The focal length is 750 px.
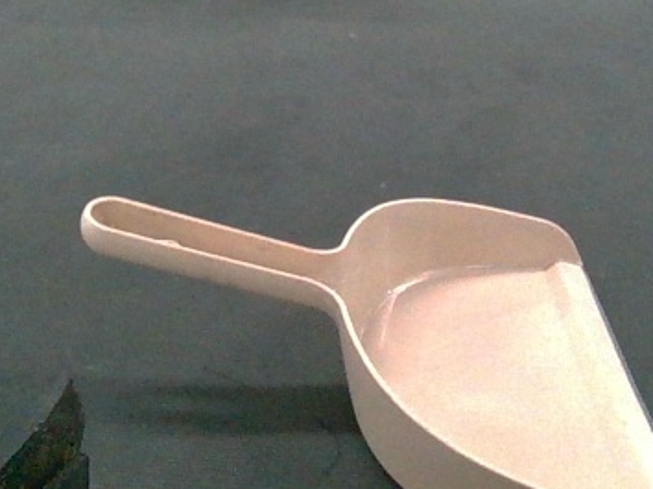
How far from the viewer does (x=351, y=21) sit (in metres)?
0.994

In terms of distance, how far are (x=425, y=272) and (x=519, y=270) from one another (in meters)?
0.065

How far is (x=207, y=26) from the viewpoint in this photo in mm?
954

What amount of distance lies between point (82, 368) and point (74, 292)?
72 millimetres

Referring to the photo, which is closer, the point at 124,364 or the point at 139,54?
the point at 124,364

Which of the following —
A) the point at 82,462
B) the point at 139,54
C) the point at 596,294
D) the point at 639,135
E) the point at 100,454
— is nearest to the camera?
the point at 82,462

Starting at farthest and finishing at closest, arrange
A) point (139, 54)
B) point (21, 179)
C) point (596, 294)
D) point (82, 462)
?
point (139, 54)
point (21, 179)
point (596, 294)
point (82, 462)

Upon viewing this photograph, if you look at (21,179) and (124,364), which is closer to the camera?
(124,364)

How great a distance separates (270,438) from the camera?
0.356 m

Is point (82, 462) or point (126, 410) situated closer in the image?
point (82, 462)

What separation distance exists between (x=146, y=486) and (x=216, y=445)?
3.7cm

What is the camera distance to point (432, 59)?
2.846ft

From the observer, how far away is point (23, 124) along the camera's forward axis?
66.6 centimetres

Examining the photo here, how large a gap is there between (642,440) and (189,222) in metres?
0.243

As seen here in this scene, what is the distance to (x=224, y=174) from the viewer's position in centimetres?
59.7

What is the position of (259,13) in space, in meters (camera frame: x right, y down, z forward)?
(-0.093, -0.321, 1.015)

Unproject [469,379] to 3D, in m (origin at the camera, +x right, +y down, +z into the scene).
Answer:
(0.076, 0.071, 0.393)

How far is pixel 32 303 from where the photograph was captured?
0.440 meters

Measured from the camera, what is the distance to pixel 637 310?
0.454 meters

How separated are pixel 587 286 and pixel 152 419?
27.6 cm

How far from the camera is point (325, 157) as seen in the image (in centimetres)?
63.3

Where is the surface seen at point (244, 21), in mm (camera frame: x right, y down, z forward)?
(-109, -299, 976)

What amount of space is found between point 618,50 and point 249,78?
48.0cm
